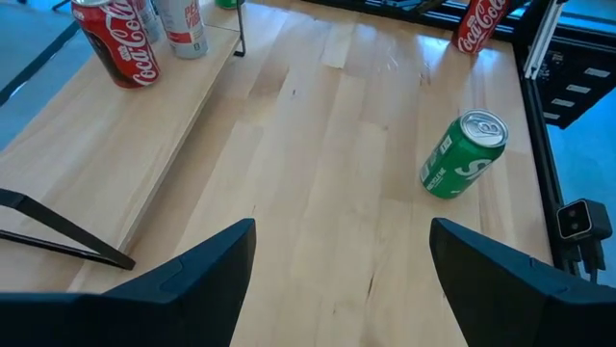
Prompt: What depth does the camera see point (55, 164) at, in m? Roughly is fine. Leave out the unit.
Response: 0.38

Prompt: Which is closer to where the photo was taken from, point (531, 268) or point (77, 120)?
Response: point (531, 268)

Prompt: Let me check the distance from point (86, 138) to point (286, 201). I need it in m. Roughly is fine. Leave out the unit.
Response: 0.27

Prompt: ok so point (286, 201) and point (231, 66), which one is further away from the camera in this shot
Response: point (231, 66)

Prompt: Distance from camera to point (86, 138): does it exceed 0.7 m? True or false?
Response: false

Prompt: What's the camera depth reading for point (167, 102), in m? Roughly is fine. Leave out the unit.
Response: 0.44

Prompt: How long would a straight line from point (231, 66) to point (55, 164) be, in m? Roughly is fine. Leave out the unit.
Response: 0.30

